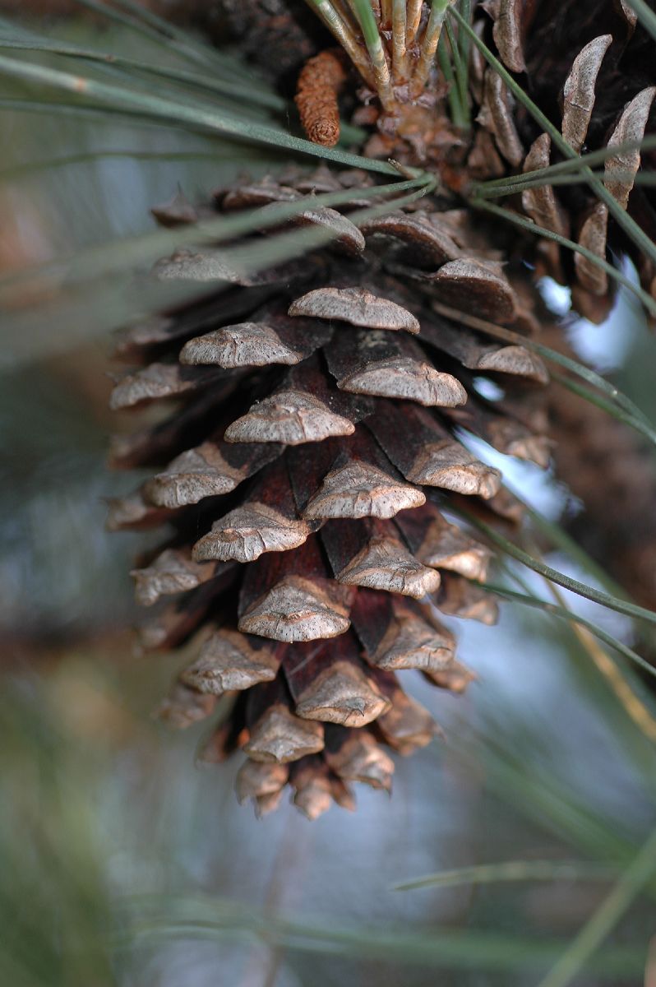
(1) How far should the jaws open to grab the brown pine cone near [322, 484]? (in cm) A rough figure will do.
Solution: I'd say 6 centimeters.
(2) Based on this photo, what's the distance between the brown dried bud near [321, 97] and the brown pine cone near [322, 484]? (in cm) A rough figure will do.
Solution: Looks like 5 centimeters.
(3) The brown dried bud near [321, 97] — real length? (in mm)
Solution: Around 13 millimeters long.
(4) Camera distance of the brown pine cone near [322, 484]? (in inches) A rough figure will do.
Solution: Around 6 inches.
